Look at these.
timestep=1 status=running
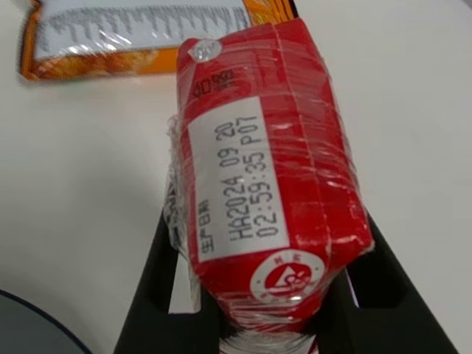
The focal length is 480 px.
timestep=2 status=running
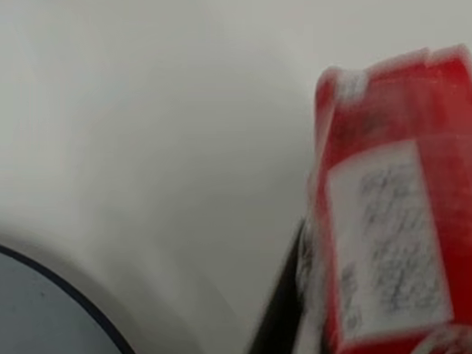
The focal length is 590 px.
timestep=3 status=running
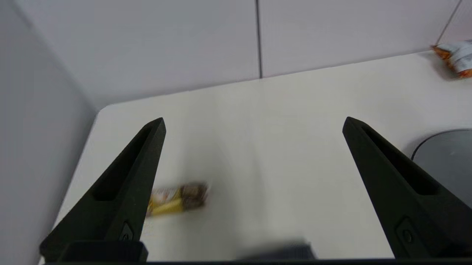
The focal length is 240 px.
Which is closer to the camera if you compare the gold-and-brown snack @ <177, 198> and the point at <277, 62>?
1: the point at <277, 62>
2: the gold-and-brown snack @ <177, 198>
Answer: 2
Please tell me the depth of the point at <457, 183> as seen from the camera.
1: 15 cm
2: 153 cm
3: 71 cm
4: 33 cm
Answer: 4
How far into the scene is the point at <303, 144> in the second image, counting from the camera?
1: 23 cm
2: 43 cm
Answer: 1
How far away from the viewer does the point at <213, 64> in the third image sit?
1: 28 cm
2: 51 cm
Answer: 2
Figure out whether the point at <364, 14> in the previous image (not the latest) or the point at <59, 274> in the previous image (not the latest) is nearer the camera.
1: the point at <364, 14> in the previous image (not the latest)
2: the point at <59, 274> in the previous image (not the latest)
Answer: 2
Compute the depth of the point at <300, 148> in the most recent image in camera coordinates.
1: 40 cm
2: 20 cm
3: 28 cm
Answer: 1
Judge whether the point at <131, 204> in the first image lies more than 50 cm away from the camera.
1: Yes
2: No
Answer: 2
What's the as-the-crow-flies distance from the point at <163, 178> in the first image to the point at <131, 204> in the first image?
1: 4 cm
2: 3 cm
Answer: 2
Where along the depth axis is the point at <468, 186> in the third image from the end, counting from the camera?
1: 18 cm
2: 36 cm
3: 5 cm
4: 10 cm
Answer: 2
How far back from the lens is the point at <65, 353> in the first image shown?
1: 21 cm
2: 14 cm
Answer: 1
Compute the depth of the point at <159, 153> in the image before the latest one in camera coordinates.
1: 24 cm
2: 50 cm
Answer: 1
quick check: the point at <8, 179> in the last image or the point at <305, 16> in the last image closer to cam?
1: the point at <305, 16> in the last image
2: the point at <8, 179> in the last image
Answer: 2
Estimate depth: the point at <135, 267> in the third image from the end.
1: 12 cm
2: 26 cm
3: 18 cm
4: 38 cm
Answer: 2
